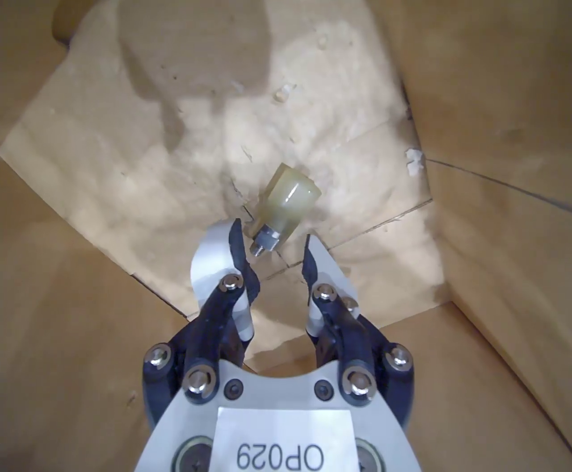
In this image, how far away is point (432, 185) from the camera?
126mm

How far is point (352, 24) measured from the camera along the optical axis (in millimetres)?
92

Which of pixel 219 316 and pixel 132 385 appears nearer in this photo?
pixel 219 316

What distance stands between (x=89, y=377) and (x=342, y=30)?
0.22 metres

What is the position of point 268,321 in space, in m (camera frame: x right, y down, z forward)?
(-0.009, 0.074, 0.196)

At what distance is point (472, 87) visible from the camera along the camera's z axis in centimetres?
6.3

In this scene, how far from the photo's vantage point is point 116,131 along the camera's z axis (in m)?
0.11

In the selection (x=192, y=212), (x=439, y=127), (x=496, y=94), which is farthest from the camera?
(x=192, y=212)

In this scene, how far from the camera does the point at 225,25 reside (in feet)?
0.30

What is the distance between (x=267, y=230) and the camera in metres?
0.13

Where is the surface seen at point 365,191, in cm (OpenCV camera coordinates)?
(5.6, -3.1, 13.5)

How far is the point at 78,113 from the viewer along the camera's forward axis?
108 millimetres

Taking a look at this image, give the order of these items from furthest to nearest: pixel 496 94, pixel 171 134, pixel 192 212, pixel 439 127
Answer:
pixel 192 212
pixel 171 134
pixel 439 127
pixel 496 94

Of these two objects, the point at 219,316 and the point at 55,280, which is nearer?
the point at 219,316

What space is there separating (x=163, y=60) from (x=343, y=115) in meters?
0.10

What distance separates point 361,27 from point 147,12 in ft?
0.33

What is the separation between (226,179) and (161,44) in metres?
0.07

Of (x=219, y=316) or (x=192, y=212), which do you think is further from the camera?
(x=192, y=212)

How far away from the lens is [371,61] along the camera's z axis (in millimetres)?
100

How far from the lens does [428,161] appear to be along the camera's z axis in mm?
118

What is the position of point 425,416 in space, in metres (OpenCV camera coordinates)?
(0.097, 0.116, 0.131)

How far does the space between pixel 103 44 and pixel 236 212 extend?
107 mm

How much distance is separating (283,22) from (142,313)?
0.20m
